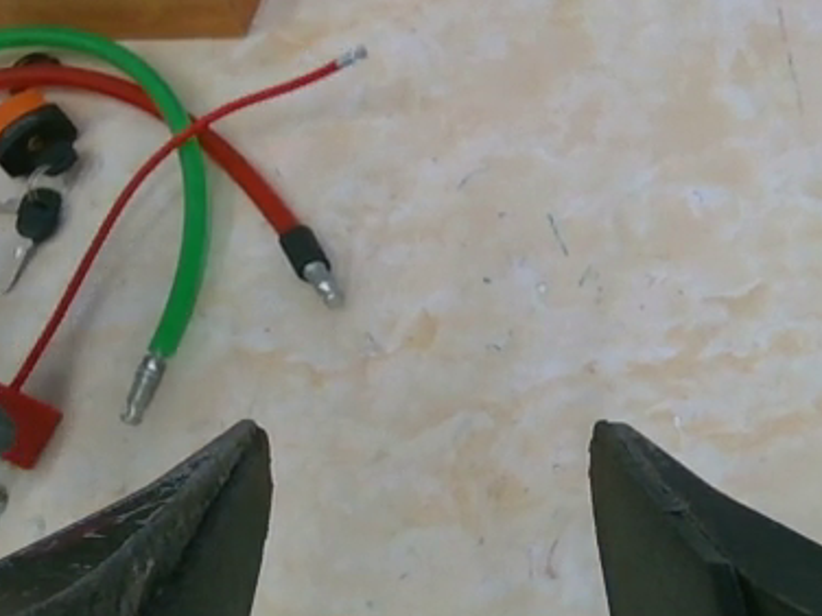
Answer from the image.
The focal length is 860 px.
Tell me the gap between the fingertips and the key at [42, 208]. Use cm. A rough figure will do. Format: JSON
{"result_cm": 39}
